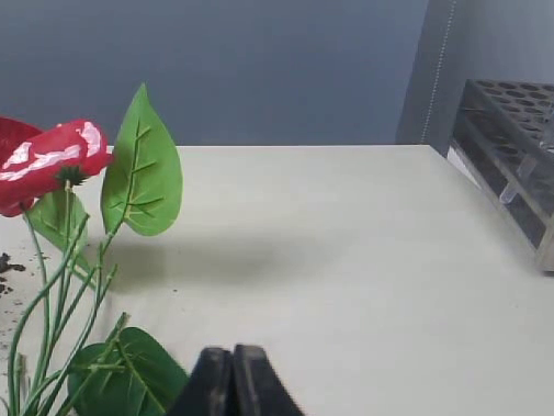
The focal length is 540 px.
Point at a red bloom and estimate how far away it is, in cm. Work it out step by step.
Position in the image: (1, 164)
Opposite edges: (16, 214), (22, 123)
Apparent span = sqrt((22 - 16)**2 + (214 - 123)**2) = 91 px
Real span ~ 7.8 cm
Depth = focal length * real span / apparent span = 540 * 7.8 / 91 = 46.3 cm
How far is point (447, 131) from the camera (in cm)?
108.7
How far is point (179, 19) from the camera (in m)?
0.90
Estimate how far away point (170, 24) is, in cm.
89.8
